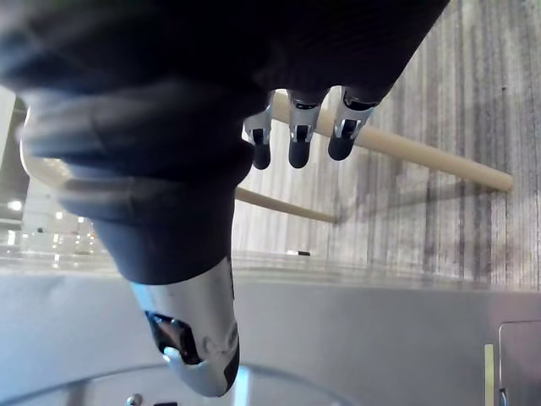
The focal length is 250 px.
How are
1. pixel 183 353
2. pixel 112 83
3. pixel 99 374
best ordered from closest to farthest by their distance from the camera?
pixel 112 83, pixel 183 353, pixel 99 374

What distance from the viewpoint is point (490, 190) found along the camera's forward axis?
0.381 metres

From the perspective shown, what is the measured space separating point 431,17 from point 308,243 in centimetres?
83.2

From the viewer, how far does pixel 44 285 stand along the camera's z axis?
158mm

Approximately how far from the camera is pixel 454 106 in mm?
447

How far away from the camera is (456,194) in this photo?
429mm

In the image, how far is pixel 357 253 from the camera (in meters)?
0.647

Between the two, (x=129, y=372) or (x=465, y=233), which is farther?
(x=465, y=233)

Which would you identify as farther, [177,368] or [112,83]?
[177,368]

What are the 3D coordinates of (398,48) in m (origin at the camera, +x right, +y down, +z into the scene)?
(0.037, -0.044, 0.069)

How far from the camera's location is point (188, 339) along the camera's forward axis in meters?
0.069

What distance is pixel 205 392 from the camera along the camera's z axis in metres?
0.083

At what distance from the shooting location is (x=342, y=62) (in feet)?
0.227

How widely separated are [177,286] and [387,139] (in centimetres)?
32.1

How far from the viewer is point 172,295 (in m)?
0.061

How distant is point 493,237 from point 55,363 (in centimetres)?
51.3

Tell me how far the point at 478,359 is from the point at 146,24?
373 mm

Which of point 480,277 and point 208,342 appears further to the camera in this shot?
point 480,277

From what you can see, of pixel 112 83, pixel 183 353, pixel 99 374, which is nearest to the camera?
pixel 112 83

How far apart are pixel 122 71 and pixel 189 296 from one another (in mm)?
48

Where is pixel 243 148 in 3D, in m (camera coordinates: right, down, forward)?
(-0.005, -0.015, 0.059)

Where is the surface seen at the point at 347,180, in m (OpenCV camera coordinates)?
(0.233, -0.088, 0.713)

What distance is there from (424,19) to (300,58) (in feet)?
0.107
